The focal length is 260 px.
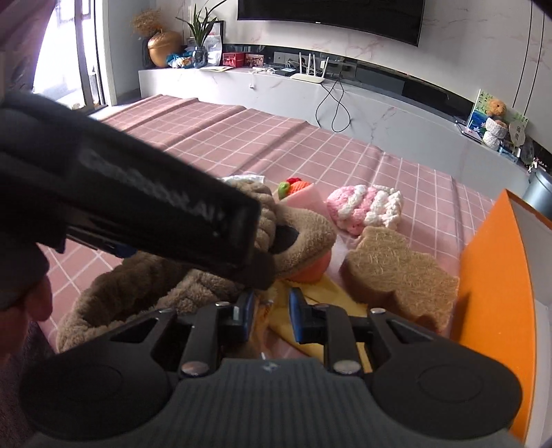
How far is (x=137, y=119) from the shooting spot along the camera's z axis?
21.58 inches

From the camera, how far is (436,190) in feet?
1.295

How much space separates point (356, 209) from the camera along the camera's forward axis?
287mm

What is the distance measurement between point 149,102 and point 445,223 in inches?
31.93

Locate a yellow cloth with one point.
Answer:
(331, 299)

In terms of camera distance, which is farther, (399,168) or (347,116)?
(347,116)

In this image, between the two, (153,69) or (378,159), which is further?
(153,69)

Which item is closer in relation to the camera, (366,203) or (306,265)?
(306,265)

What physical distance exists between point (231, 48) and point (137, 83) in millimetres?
1054

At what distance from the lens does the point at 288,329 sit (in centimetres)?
20.7

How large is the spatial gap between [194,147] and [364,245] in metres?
0.348

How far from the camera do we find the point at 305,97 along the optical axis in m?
1.380

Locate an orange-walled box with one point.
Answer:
[493,275]

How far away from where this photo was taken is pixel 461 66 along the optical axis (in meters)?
0.954

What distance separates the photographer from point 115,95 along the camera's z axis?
1.909 m

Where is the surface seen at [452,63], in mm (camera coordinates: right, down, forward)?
(1044, -981, 975)

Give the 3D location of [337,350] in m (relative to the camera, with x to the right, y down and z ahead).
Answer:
(0.018, 0.032, 0.063)

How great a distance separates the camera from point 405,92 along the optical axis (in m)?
1.277

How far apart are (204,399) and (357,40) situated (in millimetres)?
1755
